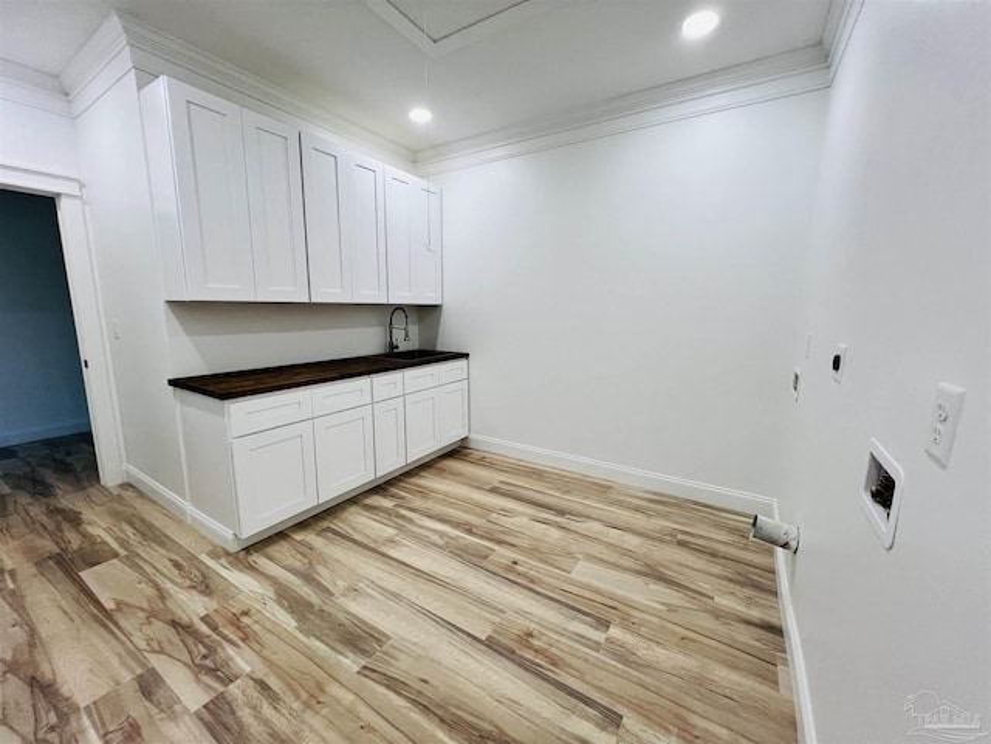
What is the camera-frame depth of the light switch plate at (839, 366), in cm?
129.9
